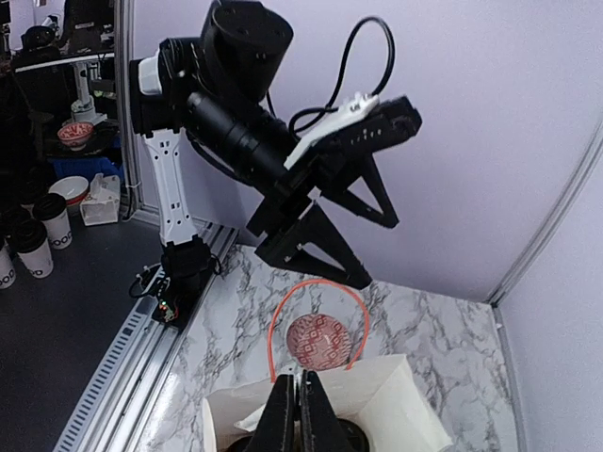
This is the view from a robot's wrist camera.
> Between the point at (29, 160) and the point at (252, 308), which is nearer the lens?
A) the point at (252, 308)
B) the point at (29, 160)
A)
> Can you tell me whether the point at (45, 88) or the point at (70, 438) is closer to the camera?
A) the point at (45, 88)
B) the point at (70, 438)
B)
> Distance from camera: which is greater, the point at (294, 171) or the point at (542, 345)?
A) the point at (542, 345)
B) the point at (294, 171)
A)
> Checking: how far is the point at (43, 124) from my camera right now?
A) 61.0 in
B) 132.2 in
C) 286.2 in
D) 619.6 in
A)
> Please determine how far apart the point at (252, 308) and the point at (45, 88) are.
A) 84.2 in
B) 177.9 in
A)
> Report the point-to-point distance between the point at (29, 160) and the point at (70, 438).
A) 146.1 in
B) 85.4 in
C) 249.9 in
B)
